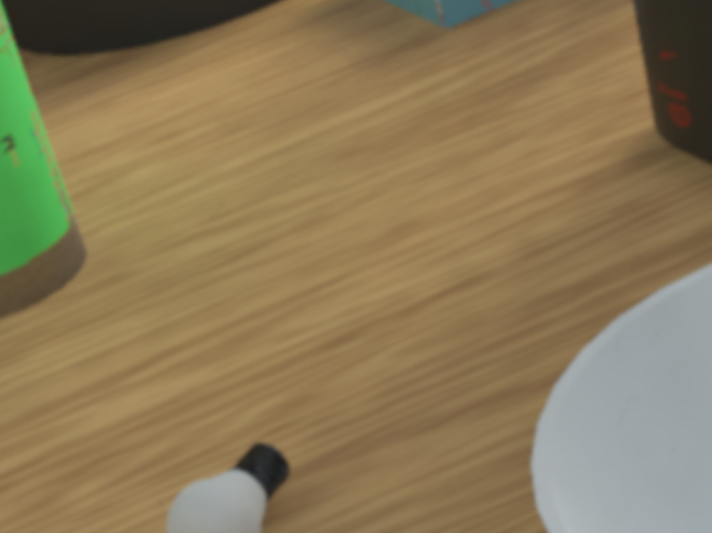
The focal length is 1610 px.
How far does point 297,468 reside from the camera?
1.331 feet

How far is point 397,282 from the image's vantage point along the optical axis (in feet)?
1.565

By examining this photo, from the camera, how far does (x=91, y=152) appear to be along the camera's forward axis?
62.4 cm

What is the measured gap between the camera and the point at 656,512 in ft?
1.093

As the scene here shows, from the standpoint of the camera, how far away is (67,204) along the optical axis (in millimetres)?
530
